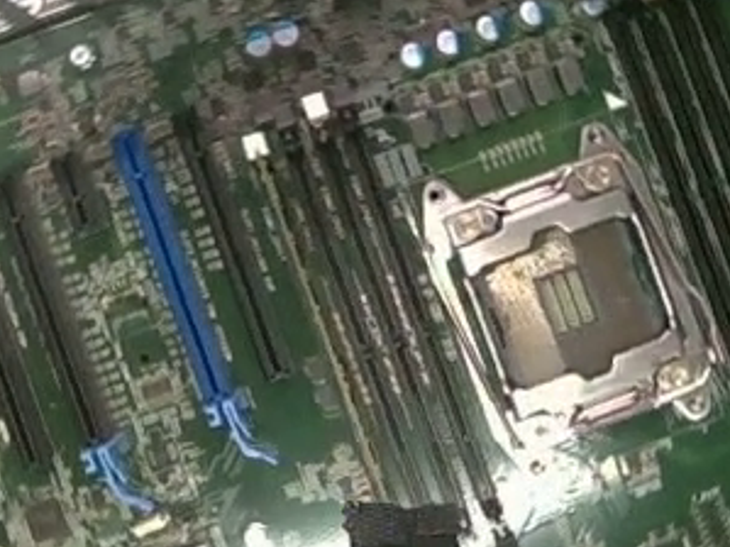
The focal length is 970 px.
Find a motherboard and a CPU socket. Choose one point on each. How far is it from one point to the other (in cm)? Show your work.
Motherboard: at (433, 218), depth ≈ 31.5 cm
CPU socket: at (557, 267), depth ≈ 31.4 cm
Gap in the image plane ≈ 4.4 cm
Depth gap = 31.5 − 31.4 = 0.1 cm
Total distance = √(gap in the image plane² + depth gap²) = √(4.4² + 0.1²) = 4.4 cm
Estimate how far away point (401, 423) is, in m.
0.312
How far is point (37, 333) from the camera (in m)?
0.312
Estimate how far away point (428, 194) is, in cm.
31.6
